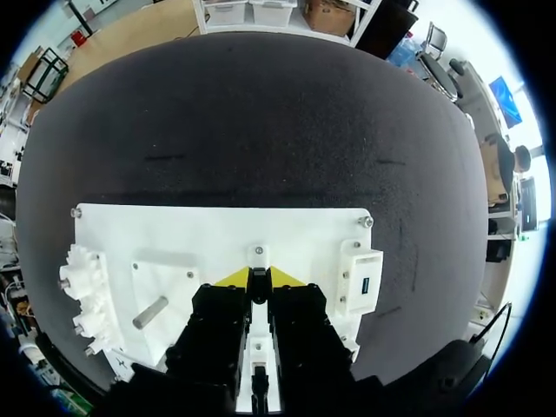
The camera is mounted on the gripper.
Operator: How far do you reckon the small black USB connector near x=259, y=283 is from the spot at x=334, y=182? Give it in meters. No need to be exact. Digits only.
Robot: 0.10
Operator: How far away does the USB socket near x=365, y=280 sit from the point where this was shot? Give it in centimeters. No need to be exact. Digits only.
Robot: 11
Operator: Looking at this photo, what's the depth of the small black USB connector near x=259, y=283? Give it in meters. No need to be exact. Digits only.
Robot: 0.10
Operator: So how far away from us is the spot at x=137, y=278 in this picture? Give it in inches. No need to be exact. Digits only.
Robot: 4
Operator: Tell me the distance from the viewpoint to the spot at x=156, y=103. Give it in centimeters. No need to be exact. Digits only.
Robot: 14
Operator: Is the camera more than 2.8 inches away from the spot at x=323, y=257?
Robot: yes
